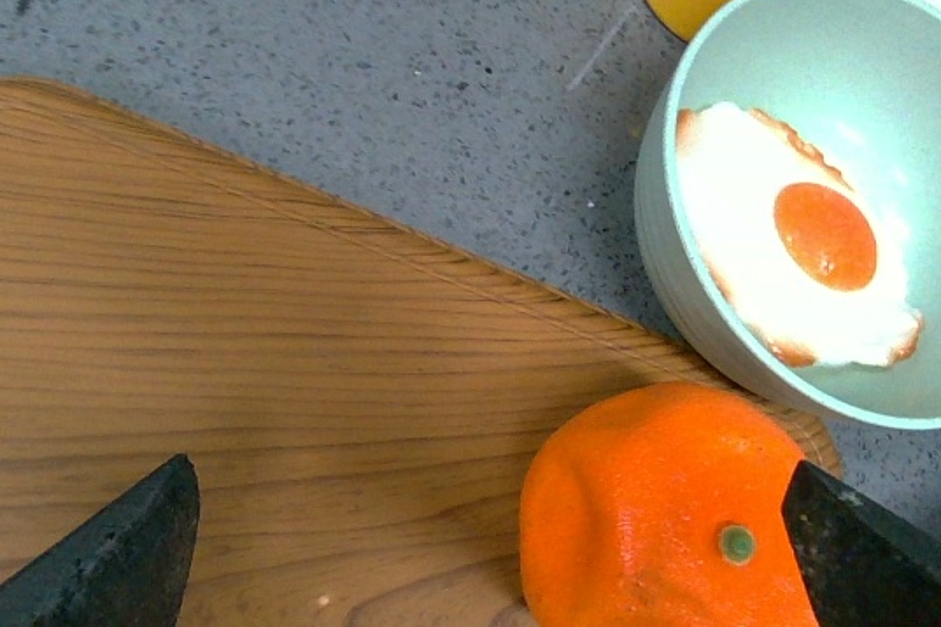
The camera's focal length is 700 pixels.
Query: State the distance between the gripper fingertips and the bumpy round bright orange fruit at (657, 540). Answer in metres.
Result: around 0.060 meters
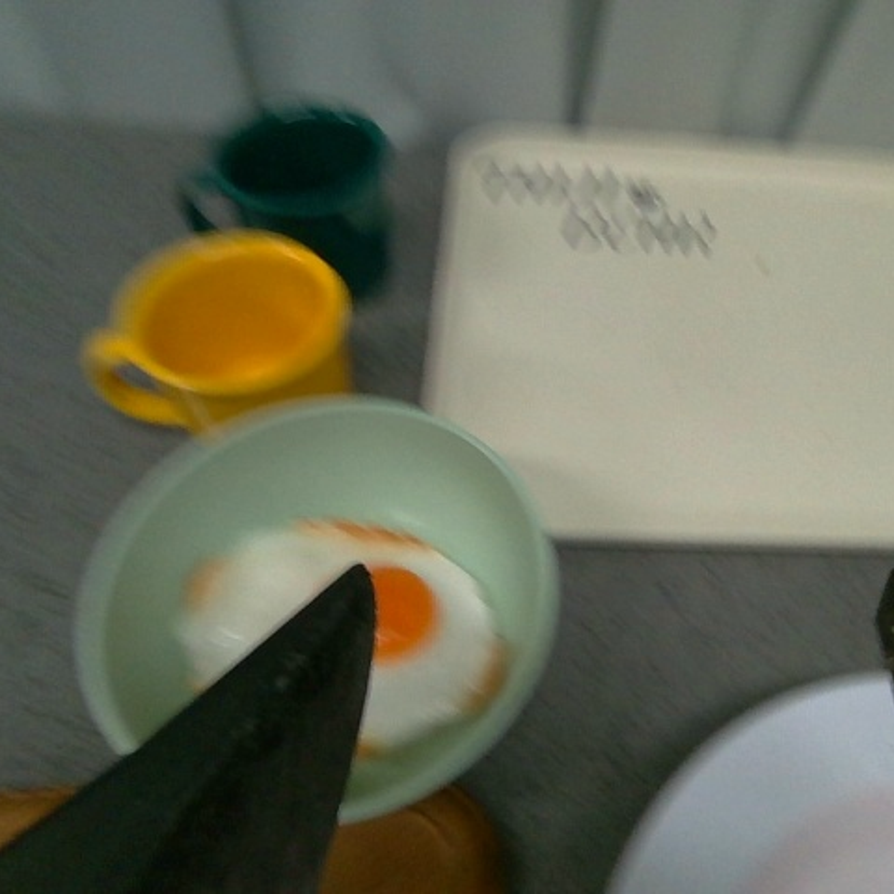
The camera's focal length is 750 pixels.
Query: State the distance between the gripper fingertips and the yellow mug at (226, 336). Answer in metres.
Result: around 0.249 meters
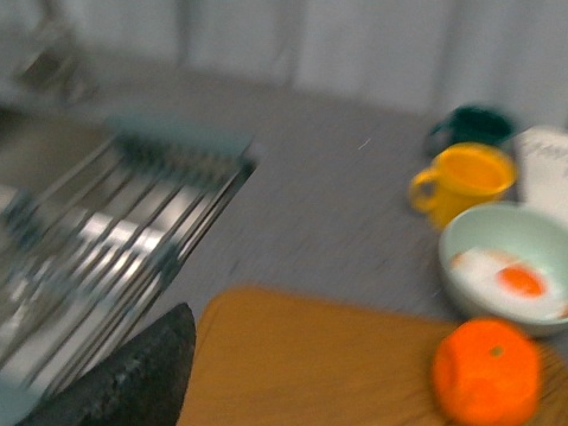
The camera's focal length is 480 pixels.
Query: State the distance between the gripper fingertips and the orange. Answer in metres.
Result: around 0.227 meters
